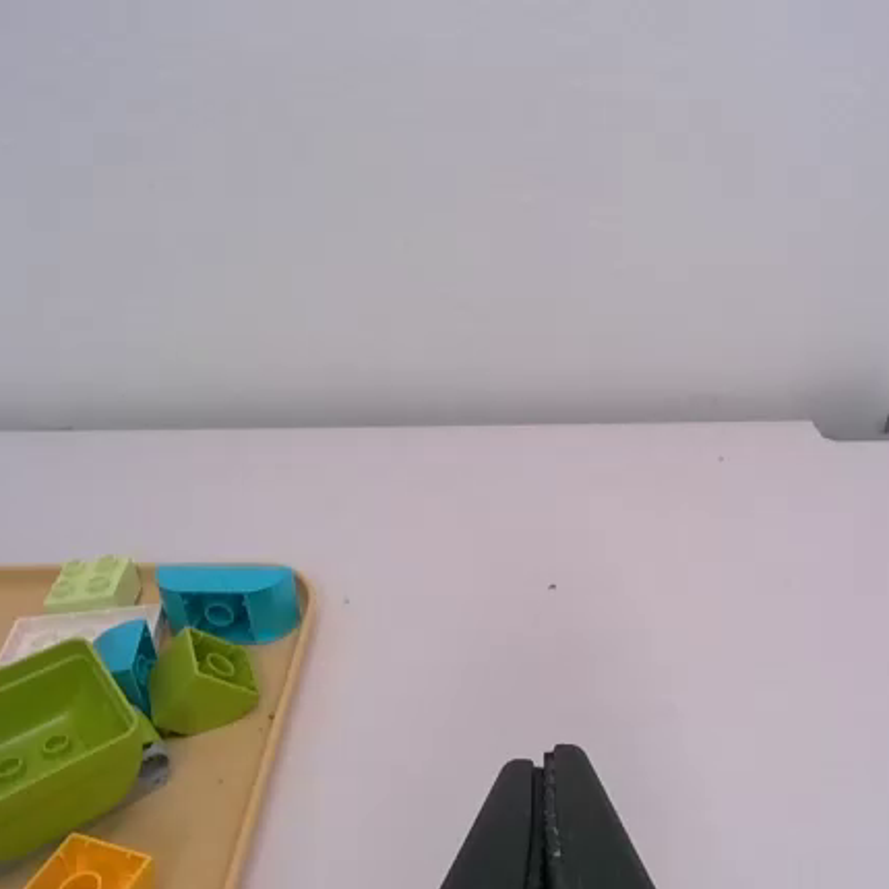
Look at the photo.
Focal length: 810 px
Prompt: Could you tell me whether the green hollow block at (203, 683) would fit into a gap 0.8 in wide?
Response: no

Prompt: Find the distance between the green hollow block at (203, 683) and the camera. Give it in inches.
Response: 12.8

